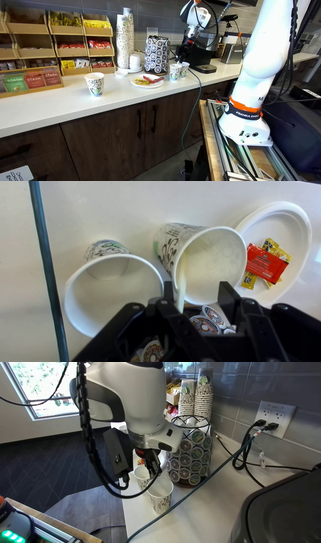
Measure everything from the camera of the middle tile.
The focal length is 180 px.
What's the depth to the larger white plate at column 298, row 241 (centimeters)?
37.5 centimeters.
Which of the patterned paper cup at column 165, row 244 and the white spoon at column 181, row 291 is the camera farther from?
The patterned paper cup.
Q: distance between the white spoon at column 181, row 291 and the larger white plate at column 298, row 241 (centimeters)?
33.4 centimeters.
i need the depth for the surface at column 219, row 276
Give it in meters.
0.226 meters.
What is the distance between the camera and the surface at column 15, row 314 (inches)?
9.7 inches.
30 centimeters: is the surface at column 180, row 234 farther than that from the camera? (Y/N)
N.
